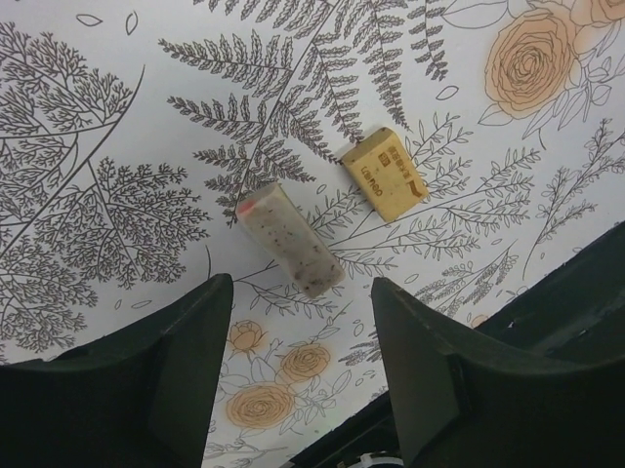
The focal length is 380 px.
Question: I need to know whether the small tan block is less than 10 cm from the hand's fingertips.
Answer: Yes.

